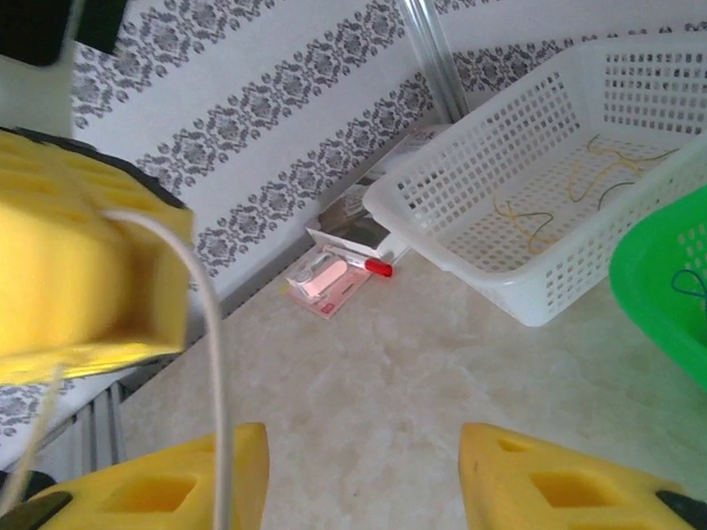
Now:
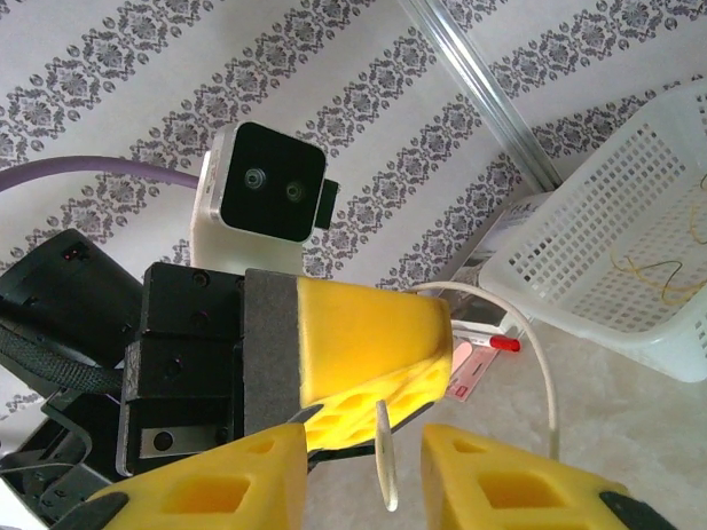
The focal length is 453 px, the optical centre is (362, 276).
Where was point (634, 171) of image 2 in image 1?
[535, 118]
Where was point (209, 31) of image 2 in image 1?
out of view
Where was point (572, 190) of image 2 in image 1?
[473, 125]
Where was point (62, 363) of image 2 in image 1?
moved
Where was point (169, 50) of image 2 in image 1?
out of view
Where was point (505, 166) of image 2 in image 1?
[419, 88]
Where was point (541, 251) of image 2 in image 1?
[431, 181]
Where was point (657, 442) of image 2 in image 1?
[489, 376]
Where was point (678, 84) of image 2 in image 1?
[595, 38]
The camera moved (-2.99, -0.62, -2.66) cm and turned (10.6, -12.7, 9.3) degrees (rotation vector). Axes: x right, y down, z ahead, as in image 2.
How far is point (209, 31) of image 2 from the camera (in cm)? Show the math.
Match in image 1: out of view, so can't triangulate
Estimated depth: about 63.4 cm
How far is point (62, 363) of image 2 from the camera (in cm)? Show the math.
Match in image 1: it moved, so can't triangulate
Estimated depth: about 19.7 cm
